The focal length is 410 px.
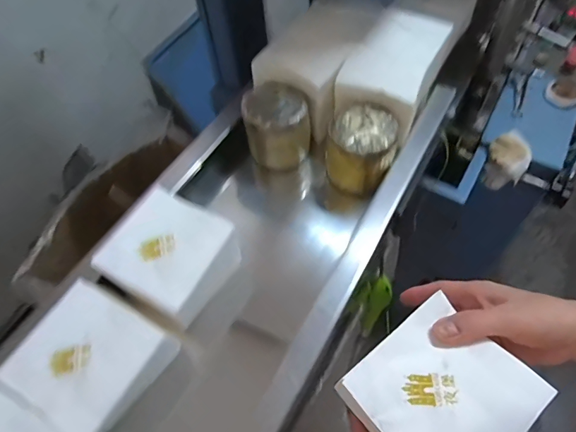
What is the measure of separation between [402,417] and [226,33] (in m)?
0.78

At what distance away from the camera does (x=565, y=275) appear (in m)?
1.56

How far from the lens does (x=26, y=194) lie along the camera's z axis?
124.5 cm

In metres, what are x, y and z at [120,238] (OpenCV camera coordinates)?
(-0.190, 0.026, 0.482)

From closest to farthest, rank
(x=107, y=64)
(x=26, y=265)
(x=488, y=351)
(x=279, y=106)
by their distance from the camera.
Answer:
(x=488, y=351) < (x=279, y=106) < (x=26, y=265) < (x=107, y=64)

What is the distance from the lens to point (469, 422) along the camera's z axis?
0.984 ft

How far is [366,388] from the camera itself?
316mm

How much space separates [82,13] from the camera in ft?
3.88

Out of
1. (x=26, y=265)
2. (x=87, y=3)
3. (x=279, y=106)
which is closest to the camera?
(x=279, y=106)

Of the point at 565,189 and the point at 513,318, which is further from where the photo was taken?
the point at 565,189

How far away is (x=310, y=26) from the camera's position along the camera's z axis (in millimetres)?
621

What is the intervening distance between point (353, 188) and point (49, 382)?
42.1 centimetres

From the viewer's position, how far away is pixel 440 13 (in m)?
0.71

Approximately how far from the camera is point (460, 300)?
1.297 ft

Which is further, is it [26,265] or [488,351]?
[26,265]

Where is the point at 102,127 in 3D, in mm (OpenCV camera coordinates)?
(-597, -285, 1367)

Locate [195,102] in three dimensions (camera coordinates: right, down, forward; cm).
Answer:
(-32.0, -39.6, 145.8)

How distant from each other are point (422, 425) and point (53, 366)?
1.141ft

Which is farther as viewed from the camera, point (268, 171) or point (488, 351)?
point (268, 171)

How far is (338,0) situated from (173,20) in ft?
2.83

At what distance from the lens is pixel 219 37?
33.31 inches

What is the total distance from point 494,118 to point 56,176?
4.072 feet

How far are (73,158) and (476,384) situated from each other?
4.430 ft
